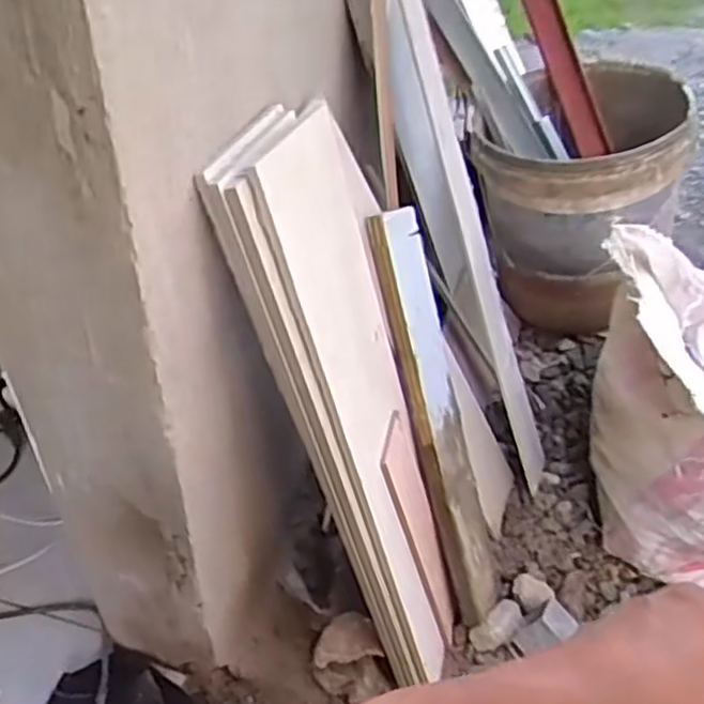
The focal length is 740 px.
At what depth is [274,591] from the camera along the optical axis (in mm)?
810

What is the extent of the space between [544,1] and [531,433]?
0.671 m

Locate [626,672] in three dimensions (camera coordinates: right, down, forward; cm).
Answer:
(9.4, 11.0, 25.3)

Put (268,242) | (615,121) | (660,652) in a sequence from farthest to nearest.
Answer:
(615,121) → (268,242) → (660,652)

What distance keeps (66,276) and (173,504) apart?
200mm

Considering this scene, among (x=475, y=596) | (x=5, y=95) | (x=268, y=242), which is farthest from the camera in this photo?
(x=475, y=596)

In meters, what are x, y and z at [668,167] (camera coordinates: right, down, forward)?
(0.419, -0.244, 0.978)

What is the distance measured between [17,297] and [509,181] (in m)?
0.725

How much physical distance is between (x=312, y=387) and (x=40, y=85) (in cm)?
28.8

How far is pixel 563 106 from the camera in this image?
116.9 cm

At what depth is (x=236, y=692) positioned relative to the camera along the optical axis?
755 mm

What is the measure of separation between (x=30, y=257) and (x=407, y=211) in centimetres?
43.5

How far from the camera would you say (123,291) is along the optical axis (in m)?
0.458

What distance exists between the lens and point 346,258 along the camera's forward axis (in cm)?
66.0

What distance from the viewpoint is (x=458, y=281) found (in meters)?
1.072

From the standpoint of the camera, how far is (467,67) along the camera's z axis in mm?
1131

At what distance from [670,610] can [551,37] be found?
1056mm

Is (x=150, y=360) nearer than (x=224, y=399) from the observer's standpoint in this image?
Yes

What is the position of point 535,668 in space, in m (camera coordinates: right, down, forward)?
(0.063, 0.108, 0.253)

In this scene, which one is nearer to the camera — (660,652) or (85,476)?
(660,652)

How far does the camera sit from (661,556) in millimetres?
843

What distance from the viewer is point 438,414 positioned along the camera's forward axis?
31.57 inches

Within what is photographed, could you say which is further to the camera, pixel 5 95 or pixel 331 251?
pixel 331 251
